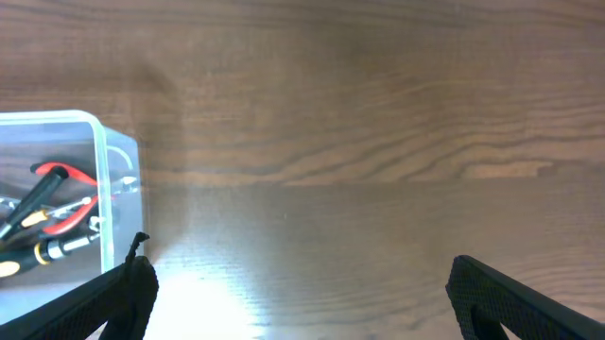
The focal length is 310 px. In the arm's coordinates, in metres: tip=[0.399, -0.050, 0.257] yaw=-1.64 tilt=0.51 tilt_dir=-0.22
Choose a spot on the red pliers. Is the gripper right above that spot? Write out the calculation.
Red pliers: pixel (41, 169)
Where the gripper would land: (281, 215)
Gap right in the image ≈ -0.267 m
Gap up in the image ≈ 0.050 m
Image right, in the arm's axes = (cos(yaw), sin(yaw)) = (cos(-1.64), sin(-1.64)) = (-0.069, -0.998)
Image up, in the arm's axes = (-sin(yaw), cos(yaw)) = (0.998, -0.069)
Move = gap right × image right + gap up × image up = -0.267 × (-0.069, -0.998) + 0.050 × (0.998, -0.069) = (0.068, 0.263) m
Goal = tip + move = (0.399, -0.050) + (0.068, 0.263) = (0.467, 0.213) m
Distance to move = √(0.068² + 0.263²) = 0.272 m
Lined up (within 0.02 m)? 0.272 ≥ 0.02, so no
